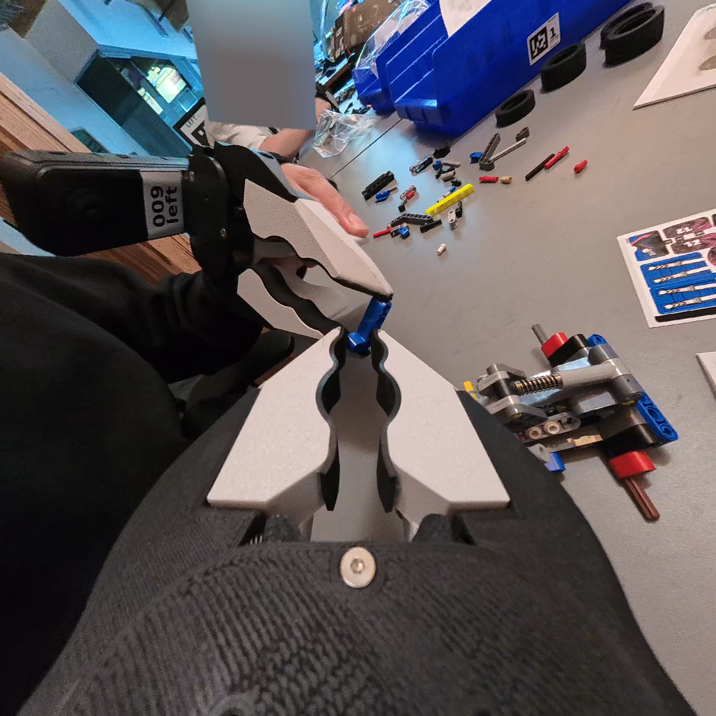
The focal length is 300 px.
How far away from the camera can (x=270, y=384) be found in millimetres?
96

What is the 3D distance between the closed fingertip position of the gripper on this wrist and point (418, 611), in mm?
120

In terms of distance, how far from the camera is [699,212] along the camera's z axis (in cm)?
18.0

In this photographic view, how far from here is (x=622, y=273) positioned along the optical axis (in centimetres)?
18.6

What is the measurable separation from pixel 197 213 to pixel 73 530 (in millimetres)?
221

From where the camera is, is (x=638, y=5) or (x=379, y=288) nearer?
(x=379, y=288)

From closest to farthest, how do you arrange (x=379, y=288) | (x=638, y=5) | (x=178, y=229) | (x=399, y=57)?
(x=379, y=288), (x=178, y=229), (x=638, y=5), (x=399, y=57)

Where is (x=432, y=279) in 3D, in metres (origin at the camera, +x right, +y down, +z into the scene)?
(0.071, -0.075, 0.286)

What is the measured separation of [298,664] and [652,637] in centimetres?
14.2

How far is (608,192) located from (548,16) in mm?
321

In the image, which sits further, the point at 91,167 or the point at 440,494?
the point at 91,167

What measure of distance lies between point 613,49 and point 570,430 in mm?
418

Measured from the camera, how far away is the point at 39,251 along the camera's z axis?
7.441ft

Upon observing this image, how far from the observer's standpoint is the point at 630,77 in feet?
0.95

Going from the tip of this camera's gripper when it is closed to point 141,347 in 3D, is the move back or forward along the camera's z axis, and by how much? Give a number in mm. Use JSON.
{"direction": "forward", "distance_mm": 209}

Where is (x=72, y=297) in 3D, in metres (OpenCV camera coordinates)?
(-0.301, -0.064, 0.317)

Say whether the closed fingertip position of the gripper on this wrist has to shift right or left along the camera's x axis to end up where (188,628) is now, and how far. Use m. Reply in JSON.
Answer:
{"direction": "left", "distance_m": 0.024}

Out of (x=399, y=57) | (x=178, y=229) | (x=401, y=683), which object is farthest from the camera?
(x=399, y=57)

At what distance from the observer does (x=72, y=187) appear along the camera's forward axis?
14.2 cm

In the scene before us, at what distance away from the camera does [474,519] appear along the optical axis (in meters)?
0.06

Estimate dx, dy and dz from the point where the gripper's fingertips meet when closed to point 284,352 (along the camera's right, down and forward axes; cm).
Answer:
(-11.3, 0.7, 30.9)

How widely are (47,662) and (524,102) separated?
2.033 feet

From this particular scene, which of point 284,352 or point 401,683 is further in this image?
point 284,352

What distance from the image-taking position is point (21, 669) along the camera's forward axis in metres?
0.16

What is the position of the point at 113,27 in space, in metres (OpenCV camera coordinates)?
(-3.109, -4.199, 3.815)

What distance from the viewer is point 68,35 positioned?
11.102 feet

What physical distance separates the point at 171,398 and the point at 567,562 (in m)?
0.35
